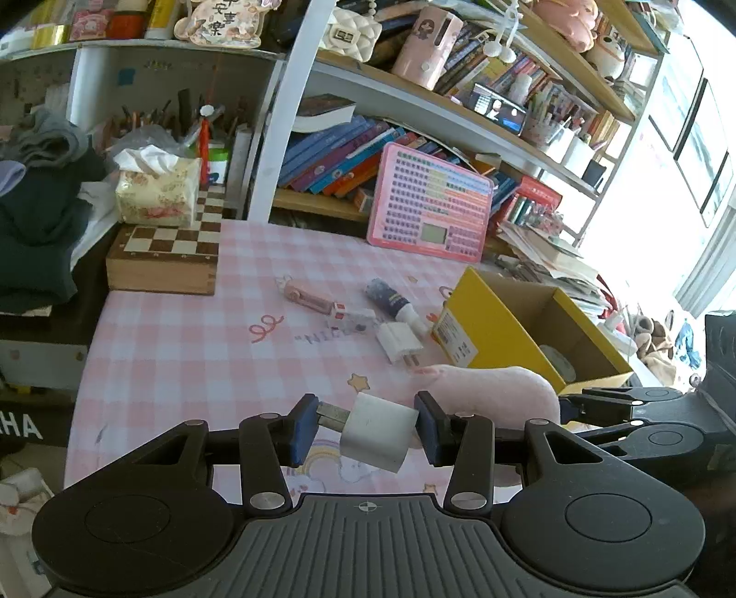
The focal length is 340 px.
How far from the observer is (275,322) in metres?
0.406

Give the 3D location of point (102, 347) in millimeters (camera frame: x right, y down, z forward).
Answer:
(-277, 32, 276)

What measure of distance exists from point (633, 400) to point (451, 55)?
723mm

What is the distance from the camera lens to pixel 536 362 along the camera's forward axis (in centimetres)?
34.0

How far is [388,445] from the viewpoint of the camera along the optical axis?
0.126m

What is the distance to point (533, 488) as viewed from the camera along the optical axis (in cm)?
6.0

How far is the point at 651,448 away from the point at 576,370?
1.529 feet

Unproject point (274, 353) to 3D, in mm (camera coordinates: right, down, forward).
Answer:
(-105, 40, 367)

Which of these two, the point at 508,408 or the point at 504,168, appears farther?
the point at 504,168

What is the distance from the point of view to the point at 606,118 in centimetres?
72.0

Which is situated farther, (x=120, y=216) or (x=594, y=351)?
(x=594, y=351)

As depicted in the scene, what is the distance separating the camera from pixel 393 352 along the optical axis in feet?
1.370

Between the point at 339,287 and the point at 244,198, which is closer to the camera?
the point at 339,287

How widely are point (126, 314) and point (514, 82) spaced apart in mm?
867

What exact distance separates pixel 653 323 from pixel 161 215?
229.5 centimetres

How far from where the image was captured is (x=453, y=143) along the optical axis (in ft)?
2.789

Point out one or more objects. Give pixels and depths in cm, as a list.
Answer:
- checked tablecloth (193,349): 32.7 cm
- white plug (379,430): 12.8 cm

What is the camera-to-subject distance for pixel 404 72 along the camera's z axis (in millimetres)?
502
